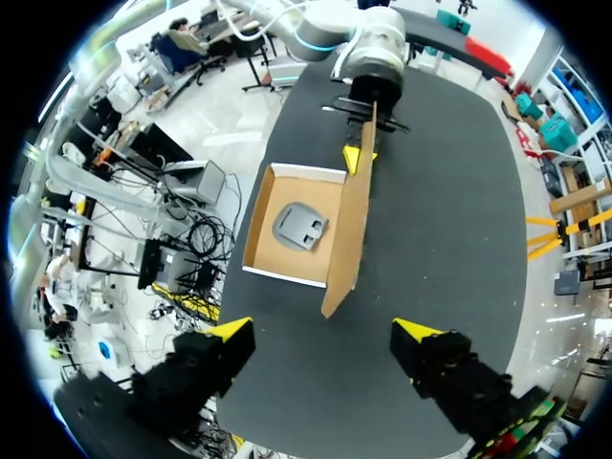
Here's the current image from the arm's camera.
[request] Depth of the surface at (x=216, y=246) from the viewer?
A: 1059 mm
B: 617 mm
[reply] A: 1059 mm
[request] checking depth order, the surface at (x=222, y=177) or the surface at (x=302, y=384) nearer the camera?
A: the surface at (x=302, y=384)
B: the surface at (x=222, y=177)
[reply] A: the surface at (x=302, y=384)
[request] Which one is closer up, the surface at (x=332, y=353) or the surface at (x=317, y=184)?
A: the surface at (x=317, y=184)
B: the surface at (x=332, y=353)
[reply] B: the surface at (x=332, y=353)
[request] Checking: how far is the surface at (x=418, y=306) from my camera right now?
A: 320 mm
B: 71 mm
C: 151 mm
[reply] A: 320 mm
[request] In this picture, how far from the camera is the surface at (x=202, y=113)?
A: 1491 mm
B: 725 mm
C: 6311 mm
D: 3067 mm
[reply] A: 1491 mm
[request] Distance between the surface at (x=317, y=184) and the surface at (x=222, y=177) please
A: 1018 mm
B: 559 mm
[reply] A: 1018 mm
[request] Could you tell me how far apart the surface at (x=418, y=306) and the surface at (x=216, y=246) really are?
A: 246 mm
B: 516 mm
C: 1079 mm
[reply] C: 1079 mm
